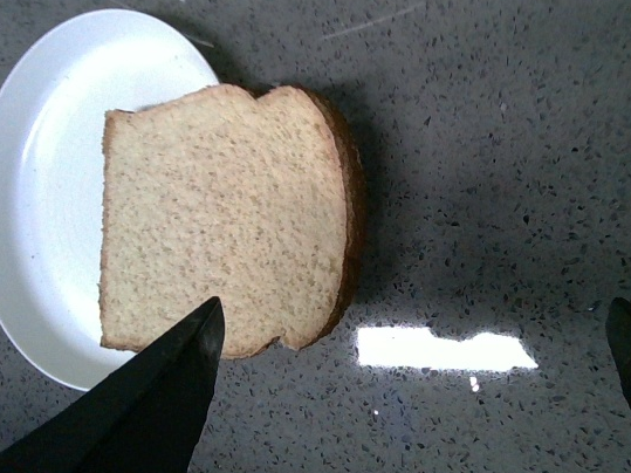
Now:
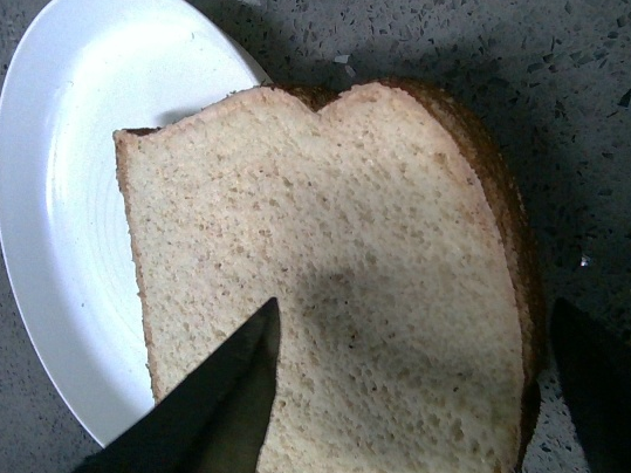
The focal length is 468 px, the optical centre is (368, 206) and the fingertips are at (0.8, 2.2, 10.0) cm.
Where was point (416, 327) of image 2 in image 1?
[295, 222]
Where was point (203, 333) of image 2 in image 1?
[153, 250]
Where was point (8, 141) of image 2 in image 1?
[1, 114]
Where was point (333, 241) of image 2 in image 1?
[255, 175]
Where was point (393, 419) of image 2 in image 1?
[277, 280]
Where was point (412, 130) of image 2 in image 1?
[305, 111]
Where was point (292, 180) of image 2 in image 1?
[235, 140]
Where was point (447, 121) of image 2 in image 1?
[322, 108]
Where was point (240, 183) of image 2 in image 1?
[201, 142]
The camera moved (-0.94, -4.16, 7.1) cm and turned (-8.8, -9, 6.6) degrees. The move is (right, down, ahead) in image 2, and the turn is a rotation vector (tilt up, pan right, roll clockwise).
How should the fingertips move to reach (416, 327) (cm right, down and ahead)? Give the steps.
Match in image 1: (295, 222)
Lens distortion: small
Corrected for the turn = (295, 222) rotated by (8.8, 9, -6.6) degrees = (367, 154)
Shift in y = 154 − 327 = -173 px
Pixels from centre = 154 − 206 = -52 px
Depth = (focal length × move down − pixels from centre × move ahead) ÷ shift = (468 × (-4.16) − (-52) × 7.1) ÷ (-173) = (-1946.88 − (-369.2)) ÷ (-173) = -1577.68 ÷ (-173) = 9.1 cm
Right of the camera = (x − centre x) × depth ÷ focal length = (416 − 368) × 9.1 ÷ 468 = 0.9 cm
Down from the camera = (y − centre y) × depth ÷ focal length = (327 − 206) × 9.1 ÷ 468 = 2.4 cm
From the fingertips = (right, down, depth) − fingertips = (0.9, 2.4, 9.1) − (0.8, 2.2, 10.0) = (0.1, 0.2, -0.9) cm
Between the fingers? yes
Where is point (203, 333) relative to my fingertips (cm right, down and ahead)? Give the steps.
Match in image 1: (153, 250)
Lens distortion: small
Corrected for the turn = (153, 250) rotated by (8.8, 9, -6.6) degrees = (240, 196)
Shift in y = 196 − 333 = -137 px
Pixels from centre = 196 − 206 = -10 px
Depth = (focal length × move down − pixels from centre × move ahead) ÷ shift = (468 × (-4.16) − (-10) × 7.1) ÷ (-137) = (-1946.88 − (-71)) ÷ (-137) = -1875.88 ÷ (-137) = 13.7 cm
Right of the camera = (x − centre x) × depth ÷ focal length = (203 − 368) × 13.7 ÷ 468 = -4.8 cm
Down from the camera = (y − centre y) × depth ÷ focal length = (333 − 206) × 13.7 ÷ 468 = 3.7 cm
From the fingertips = (right, down, depth) − fingertips = (-4.8, 3.7, 13.7) − (0.8, 2.2, 10.0) = (-5.6, 1.5, 3.7) cm
Between the fingers? no
